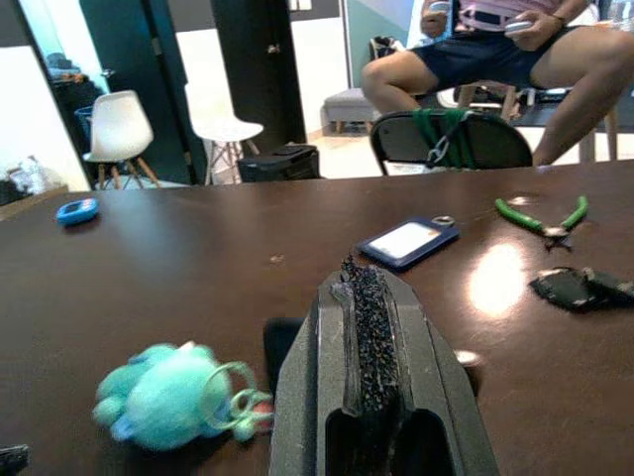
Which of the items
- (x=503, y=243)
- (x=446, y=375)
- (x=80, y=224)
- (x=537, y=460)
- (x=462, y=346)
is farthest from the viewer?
(x=80, y=224)

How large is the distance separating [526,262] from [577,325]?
0.354 feet

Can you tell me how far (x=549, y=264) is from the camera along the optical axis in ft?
1.345

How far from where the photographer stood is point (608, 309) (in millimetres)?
337

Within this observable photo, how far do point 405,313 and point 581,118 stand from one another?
1165 mm

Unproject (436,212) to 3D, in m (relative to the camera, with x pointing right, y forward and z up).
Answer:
(0.173, 0.582, 0.029)

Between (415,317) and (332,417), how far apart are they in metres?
0.030

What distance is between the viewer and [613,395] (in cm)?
26.2

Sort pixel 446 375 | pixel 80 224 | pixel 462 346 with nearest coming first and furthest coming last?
pixel 446 375 < pixel 462 346 < pixel 80 224

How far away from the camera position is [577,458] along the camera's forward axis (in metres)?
0.227

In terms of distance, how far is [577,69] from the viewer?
1029mm

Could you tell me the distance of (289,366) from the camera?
0.078 m

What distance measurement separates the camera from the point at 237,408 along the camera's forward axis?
0.917ft

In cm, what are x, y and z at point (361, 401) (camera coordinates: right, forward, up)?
(0.8, 6.9, -2.9)

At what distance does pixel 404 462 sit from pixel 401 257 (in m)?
0.388

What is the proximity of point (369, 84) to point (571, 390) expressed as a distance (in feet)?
3.921

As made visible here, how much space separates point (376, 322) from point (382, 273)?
0.063 feet

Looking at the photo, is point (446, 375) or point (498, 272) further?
point (498, 272)

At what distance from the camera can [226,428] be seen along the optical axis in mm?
265

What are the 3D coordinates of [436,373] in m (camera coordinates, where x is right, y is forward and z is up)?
(0.022, 0.075, -0.026)

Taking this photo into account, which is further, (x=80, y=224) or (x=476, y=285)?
(x=80, y=224)

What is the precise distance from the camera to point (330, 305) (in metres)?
0.088

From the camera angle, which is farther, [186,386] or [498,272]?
[498,272]
